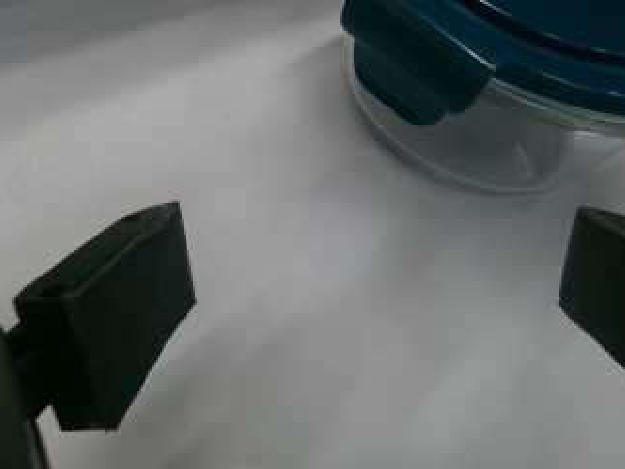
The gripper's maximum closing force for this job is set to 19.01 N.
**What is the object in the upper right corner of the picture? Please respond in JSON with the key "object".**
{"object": "clear container with a blue snap-on lid"}

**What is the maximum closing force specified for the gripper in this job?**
The maximum closing force is 19.01 N.

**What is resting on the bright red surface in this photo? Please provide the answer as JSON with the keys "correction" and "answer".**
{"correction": "The surface is white or pale grey, not bright red.", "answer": "A clear container with a lid rests on it."}

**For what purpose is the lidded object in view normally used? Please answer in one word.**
Storage

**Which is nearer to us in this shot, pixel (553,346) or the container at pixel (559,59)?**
container at pixel (559,59)

